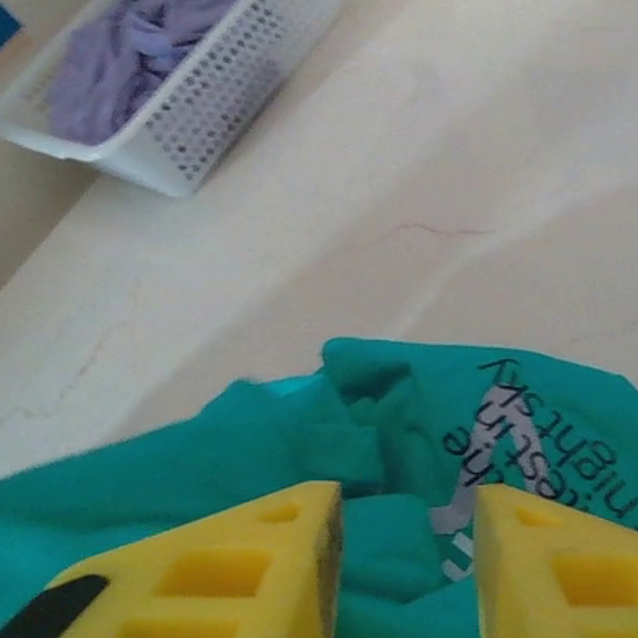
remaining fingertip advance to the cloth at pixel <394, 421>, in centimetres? 17.7
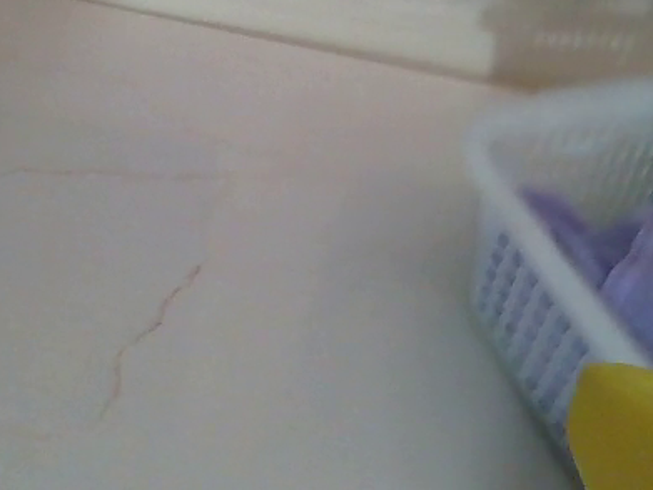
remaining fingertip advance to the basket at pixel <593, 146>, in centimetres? 22.1
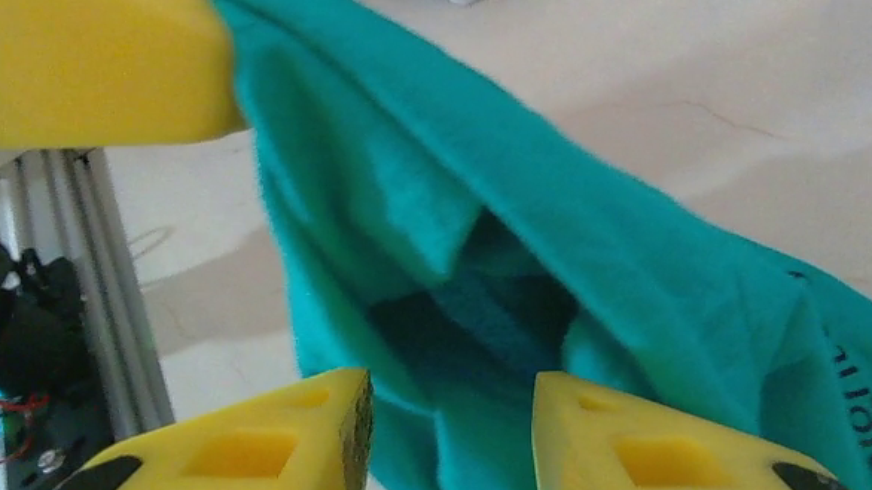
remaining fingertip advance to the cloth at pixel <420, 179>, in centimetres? 0.7
